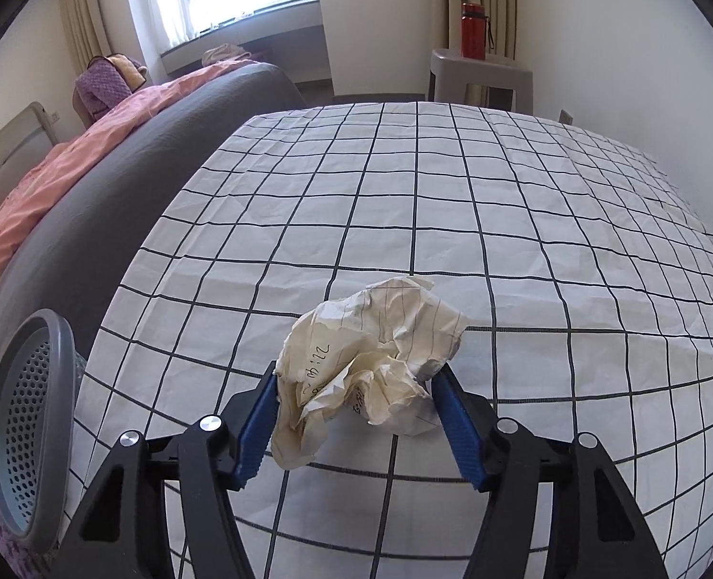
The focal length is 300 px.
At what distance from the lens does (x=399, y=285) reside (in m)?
0.116

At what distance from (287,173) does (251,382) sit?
20.1 centimetres

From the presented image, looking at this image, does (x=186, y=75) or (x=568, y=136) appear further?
(x=186, y=75)

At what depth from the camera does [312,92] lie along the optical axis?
1.801 meters

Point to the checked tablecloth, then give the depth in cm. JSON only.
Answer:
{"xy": [407, 188], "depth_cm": 22.8}

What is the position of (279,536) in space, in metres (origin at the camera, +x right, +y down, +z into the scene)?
(-0.035, 0.111, 0.094)

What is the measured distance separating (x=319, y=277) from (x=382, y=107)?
0.992 feet

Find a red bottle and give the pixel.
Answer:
[474,23]

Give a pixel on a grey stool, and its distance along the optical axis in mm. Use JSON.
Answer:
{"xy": [479, 76], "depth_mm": 578}

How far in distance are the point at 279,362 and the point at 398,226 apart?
0.430 feet

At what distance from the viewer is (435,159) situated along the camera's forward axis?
253 millimetres

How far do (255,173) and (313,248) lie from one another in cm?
13.6

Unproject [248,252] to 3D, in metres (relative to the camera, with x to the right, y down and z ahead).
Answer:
(-0.078, -0.027, 0.202)

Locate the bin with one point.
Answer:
(39, 403)

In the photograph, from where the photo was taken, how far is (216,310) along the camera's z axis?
17.4 cm

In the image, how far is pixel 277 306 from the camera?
17.0 centimetres

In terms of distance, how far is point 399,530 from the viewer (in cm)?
9.3

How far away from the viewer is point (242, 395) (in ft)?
0.300

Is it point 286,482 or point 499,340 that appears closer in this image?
point 286,482

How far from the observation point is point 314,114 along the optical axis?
0.365 metres

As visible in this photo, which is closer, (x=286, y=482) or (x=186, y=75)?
(x=286, y=482)
